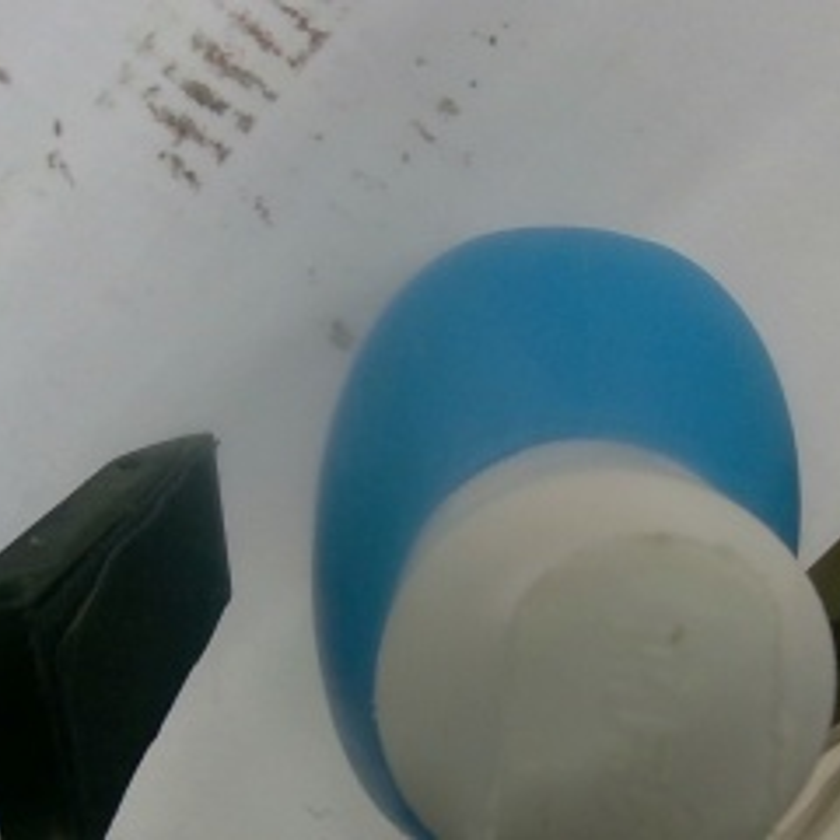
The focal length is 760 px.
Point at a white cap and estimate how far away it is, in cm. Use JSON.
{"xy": [603, 691], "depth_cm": 4.6}
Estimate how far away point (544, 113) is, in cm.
22.5
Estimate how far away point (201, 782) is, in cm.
26.0
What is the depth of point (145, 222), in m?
0.23
